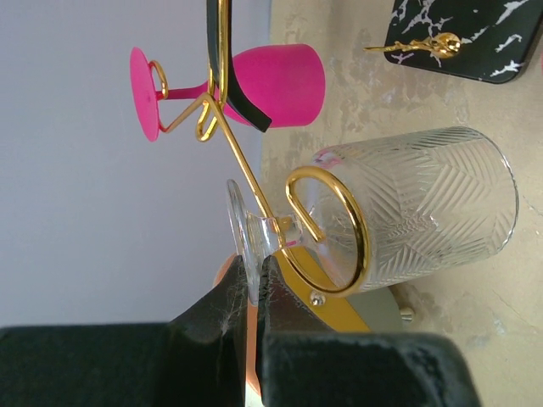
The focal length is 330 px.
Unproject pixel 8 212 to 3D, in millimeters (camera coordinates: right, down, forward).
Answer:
(-363, 8, 443)

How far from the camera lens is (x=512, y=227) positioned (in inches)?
5.51

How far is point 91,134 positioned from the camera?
465 millimetres

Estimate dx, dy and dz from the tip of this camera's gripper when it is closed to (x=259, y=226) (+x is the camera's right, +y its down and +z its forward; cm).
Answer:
(0.1, -1.6, -1.2)

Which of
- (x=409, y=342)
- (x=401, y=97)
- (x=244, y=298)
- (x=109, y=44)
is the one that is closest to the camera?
(x=409, y=342)

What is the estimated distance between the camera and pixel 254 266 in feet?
0.417

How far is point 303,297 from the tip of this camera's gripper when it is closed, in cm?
26.9

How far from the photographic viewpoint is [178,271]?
675mm

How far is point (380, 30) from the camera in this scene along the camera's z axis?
38.6cm

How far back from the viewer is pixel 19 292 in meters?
0.496

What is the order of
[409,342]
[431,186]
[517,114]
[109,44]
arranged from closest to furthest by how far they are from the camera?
1. [409,342]
2. [431,186]
3. [517,114]
4. [109,44]

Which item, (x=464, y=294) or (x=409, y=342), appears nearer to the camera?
(x=409, y=342)

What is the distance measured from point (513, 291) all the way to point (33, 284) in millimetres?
650

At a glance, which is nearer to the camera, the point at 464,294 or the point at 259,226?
the point at 259,226

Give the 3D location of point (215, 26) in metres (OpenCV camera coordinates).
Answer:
(-0.031, -0.091, 0.166)

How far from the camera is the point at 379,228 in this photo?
0.407 feet

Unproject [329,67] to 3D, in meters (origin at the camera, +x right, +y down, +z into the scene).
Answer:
(0.075, -0.194, 0.460)

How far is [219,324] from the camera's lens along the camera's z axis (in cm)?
7.5

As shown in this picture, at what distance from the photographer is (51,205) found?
0.473 metres

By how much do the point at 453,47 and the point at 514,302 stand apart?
0.275 metres

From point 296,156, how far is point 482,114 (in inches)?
11.53

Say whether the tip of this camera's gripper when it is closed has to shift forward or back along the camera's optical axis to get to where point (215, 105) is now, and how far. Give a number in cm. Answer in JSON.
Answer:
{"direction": "forward", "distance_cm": 3.5}

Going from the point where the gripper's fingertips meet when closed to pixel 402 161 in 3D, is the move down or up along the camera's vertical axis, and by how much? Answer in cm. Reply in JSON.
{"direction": "up", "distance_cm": 4.3}

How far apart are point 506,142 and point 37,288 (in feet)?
2.158

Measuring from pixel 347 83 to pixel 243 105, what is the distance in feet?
0.959

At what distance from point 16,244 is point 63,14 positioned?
31.6cm
